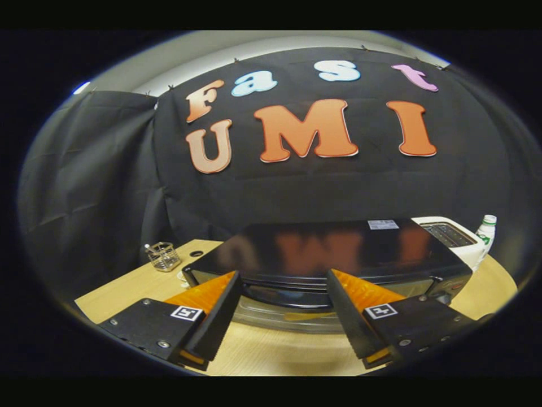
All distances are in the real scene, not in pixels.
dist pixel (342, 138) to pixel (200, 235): 86.4 centimeters
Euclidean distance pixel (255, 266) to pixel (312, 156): 53.4 centimeters
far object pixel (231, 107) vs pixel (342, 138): pixel (231, 107)
